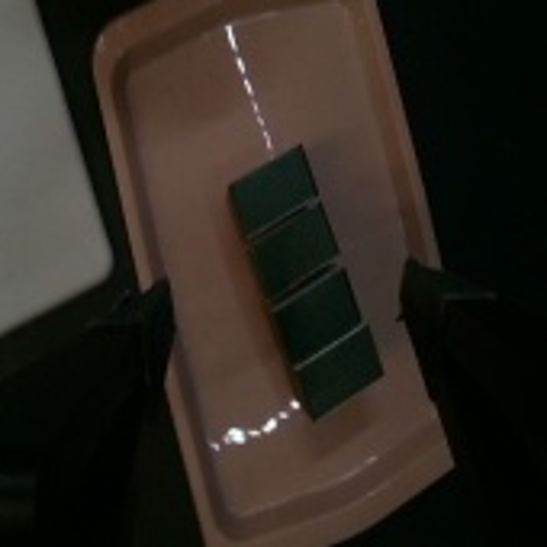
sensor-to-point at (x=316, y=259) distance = 239 millimeters
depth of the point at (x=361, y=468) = 275 millimeters
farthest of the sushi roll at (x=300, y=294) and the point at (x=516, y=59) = the point at (x=516, y=59)
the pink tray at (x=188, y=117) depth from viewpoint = 264 millimeters
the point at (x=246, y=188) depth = 239 millimeters
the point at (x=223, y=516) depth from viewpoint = 260 millimeters
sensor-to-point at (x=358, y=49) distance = 281 millimeters
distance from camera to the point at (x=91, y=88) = 255 millimeters
